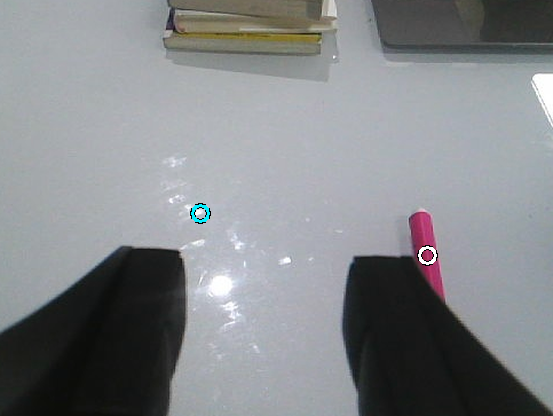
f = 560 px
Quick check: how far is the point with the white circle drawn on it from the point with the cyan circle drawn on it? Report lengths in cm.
16.4 centimetres

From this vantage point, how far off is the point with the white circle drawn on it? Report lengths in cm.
38.2 centimetres

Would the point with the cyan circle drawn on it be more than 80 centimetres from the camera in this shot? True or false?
False

